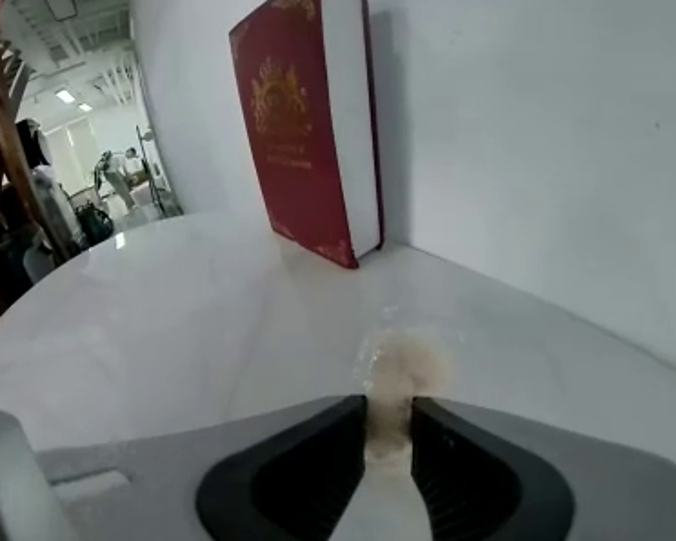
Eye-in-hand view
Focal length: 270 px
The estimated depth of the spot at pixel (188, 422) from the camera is 16 centimetres.
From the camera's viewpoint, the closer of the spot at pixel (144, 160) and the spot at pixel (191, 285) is the spot at pixel (191, 285).
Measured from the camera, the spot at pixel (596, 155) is 9 centimetres away.
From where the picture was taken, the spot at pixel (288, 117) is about 20 centimetres away.
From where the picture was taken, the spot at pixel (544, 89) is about 10 centimetres away.
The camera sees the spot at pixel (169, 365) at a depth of 20 centimetres.
